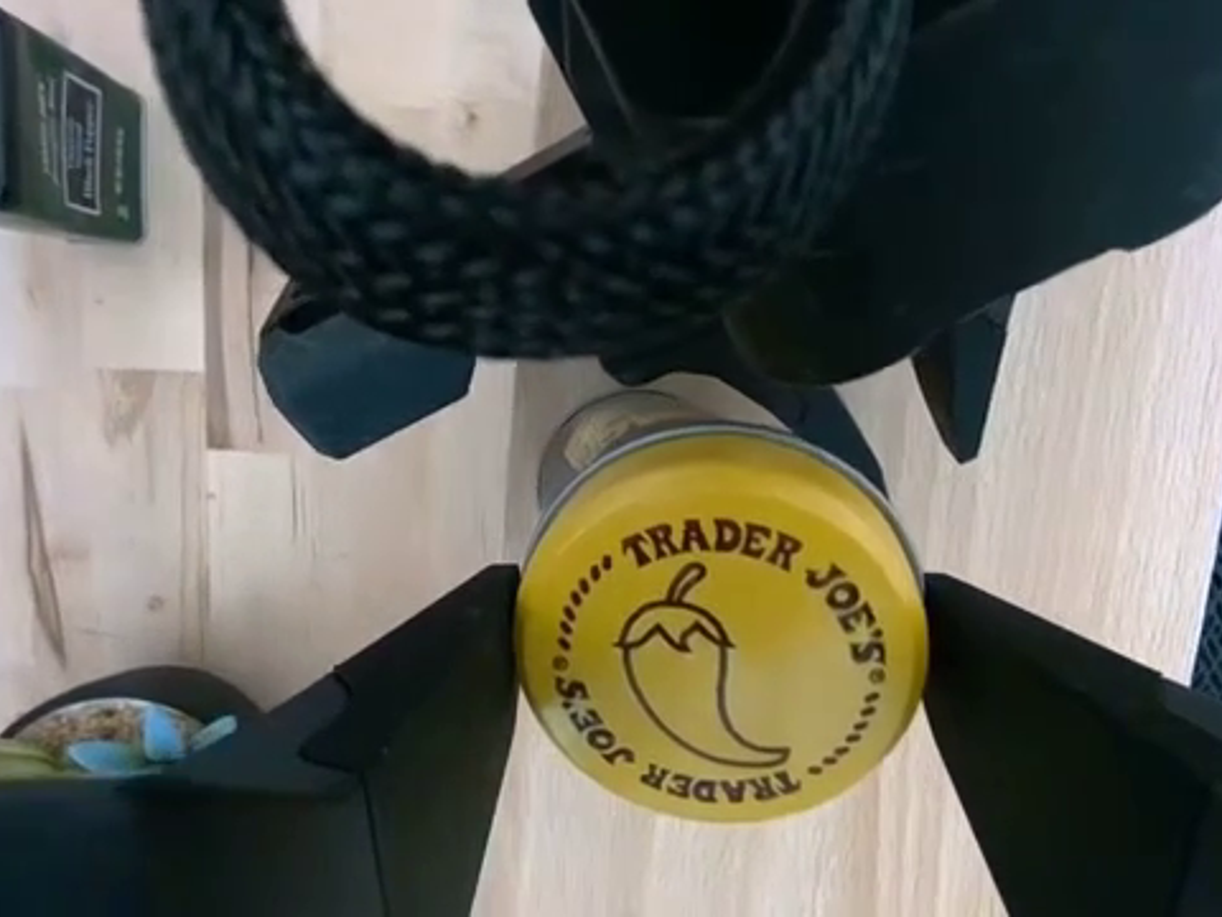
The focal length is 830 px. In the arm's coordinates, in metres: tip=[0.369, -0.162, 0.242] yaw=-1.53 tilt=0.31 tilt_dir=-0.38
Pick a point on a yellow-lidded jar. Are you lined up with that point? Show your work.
Yellow-lidded jar: at (721, 640)
Where the gripper would land: (724, 603)
Offset right in the picture ~ -0.004 m
Offset up in the picture ~ 0.000 m
Picture right, in the arm's axes = (cos(yaw), sin(yaw)) = (cos(-1.53), sin(-1.53)) = (0.041, -0.999)
Picture up, in the arm's axes = (-sin(yaw), cos(yaw)) = (0.999, 0.041)
Move = offset right * picture right + offset up * picture up = -0.004 * (0.041, -0.999) + 0.000 * (0.999, 0.041) = (0.000, 0.004) m
Target = tip + move = (0.369, -0.162) + (0.000, 0.004) = (0.369, -0.158) m
Distance to move = sqrt(0.000**2 + 0.004**2) = 0.004 m
Lined up (within 0.02 m)? 0.004 < 0.02, so yes
